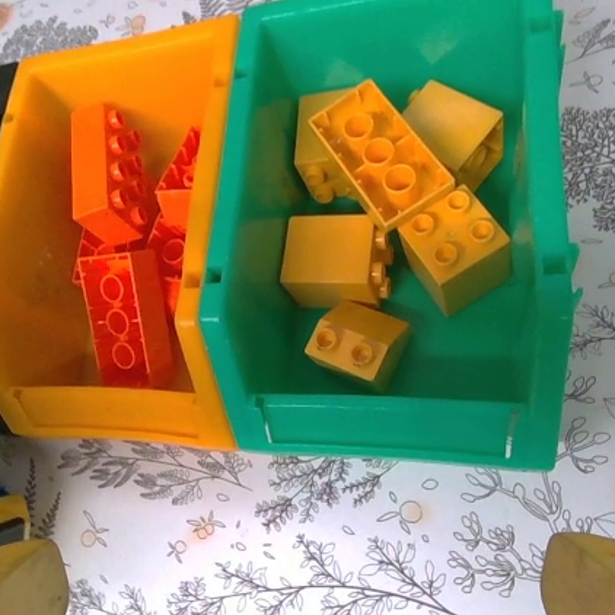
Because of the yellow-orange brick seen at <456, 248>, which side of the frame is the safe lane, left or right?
left

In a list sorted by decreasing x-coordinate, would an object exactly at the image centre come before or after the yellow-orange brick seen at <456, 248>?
after

